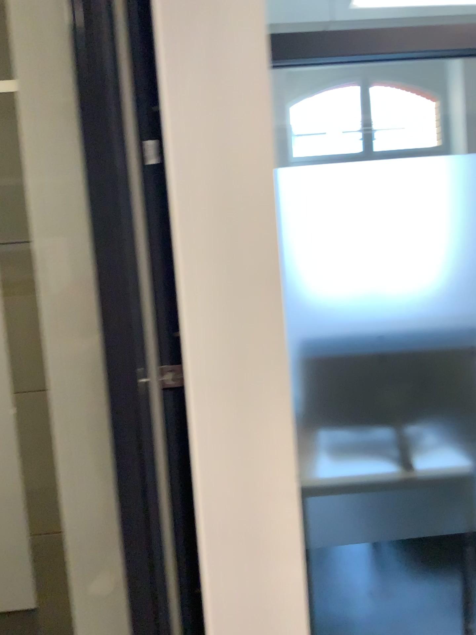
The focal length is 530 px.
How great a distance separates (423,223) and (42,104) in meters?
1.15

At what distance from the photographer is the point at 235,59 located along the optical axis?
1191mm

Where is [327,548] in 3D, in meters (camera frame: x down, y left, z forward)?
(1.13, -0.43, 2.56)

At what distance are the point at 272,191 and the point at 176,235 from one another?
1.65ft

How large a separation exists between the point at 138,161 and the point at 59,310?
0.38 metres

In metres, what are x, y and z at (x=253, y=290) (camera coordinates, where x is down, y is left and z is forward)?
(-0.06, -0.03, 1.23)

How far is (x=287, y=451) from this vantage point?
4.16 feet

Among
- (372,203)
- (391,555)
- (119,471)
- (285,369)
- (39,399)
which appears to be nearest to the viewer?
(119,471)

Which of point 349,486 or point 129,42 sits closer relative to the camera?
point 129,42

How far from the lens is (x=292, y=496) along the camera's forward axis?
128cm

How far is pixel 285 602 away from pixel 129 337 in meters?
0.76

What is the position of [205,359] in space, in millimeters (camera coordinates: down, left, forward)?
(103, 78, 1240)

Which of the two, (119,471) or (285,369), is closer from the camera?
(119,471)

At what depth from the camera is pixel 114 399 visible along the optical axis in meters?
1.14

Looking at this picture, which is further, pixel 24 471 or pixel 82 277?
pixel 24 471

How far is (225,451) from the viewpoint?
1263 mm

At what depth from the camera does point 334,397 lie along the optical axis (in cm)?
169

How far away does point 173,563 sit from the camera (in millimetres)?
1250

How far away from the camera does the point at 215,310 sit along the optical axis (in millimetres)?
1233

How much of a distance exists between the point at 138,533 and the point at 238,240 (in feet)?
2.25

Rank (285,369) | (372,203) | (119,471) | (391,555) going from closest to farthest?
(119,471)
(285,369)
(372,203)
(391,555)

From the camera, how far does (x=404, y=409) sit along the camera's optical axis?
5.62 ft

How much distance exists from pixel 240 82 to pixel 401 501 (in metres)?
1.37
